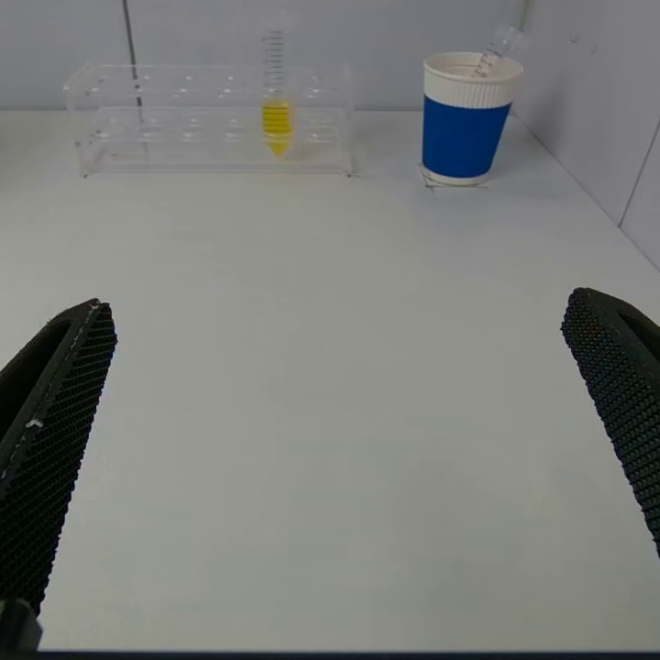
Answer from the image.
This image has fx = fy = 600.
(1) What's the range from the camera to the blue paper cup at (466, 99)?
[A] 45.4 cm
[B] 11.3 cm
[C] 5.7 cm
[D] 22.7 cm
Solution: [A] 45.4 cm
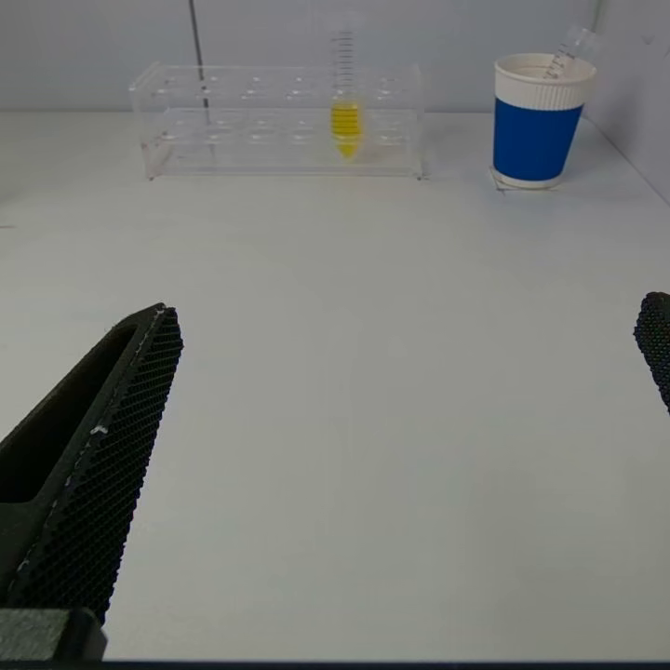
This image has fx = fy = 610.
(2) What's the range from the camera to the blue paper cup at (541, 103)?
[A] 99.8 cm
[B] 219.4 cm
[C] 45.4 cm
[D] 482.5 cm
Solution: [C] 45.4 cm
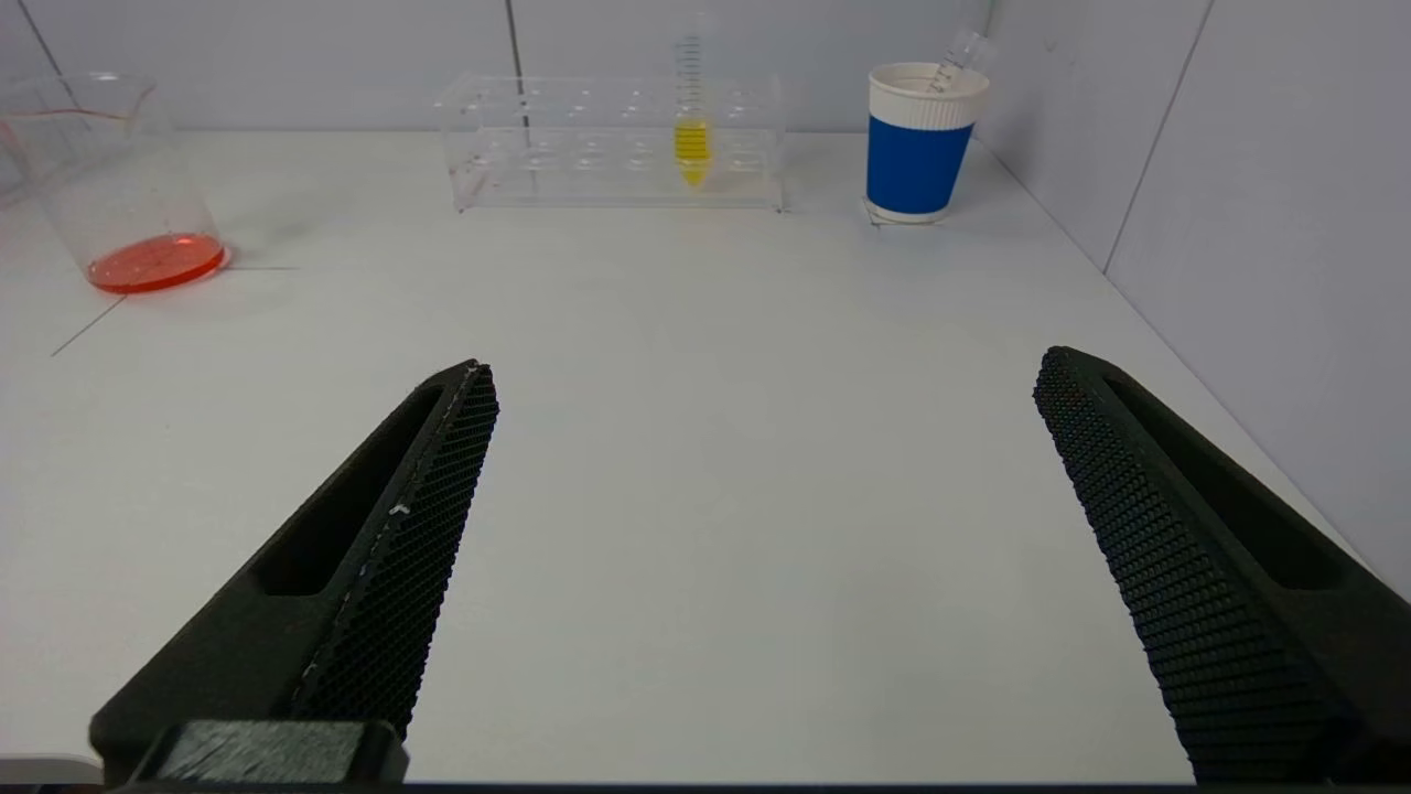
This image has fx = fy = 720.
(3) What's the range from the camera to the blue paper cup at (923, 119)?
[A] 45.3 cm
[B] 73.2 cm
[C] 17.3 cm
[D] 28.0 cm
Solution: [A] 45.3 cm
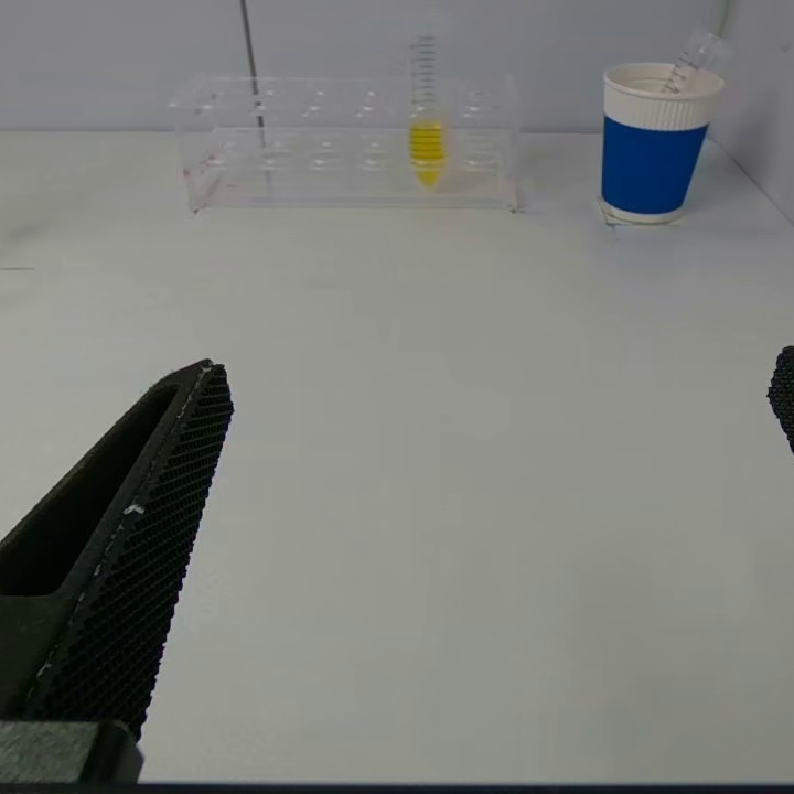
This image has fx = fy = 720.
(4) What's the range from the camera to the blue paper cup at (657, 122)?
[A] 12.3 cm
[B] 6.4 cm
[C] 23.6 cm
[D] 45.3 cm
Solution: [D] 45.3 cm
